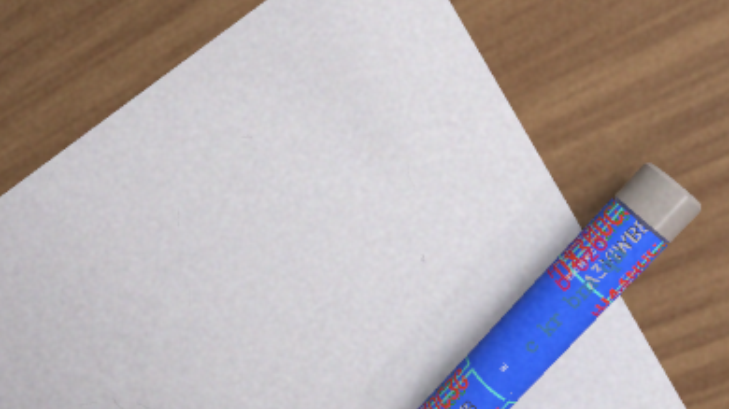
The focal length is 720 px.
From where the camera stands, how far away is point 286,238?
215mm

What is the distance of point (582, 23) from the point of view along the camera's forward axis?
0.611 ft

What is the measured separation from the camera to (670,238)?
0.549 ft

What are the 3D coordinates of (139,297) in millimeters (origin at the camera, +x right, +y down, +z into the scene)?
(-71, 30, 232)

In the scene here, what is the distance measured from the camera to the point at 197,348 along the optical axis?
226 mm

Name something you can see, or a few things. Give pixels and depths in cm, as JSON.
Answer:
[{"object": "marker", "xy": [535, 333], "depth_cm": 17.4}]

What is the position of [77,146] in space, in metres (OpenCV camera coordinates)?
(-0.091, -0.018, 0.238)

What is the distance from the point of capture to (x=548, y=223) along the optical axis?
0.190m

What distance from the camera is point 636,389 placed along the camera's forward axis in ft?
0.600

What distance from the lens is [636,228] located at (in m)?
0.166

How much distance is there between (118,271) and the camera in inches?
9.21
